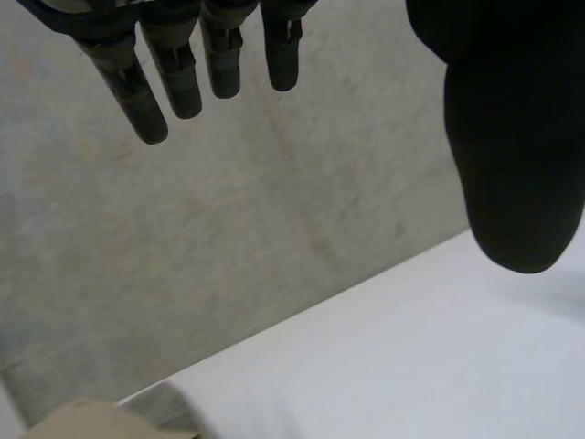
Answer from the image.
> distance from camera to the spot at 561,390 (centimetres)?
30.8 cm
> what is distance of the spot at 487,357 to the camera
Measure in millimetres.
380 mm
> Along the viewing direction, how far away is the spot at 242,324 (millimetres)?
695 mm
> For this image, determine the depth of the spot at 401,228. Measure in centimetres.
77.0 cm
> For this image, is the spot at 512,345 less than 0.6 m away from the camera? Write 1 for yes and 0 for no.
1
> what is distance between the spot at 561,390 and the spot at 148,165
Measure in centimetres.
63.8 cm
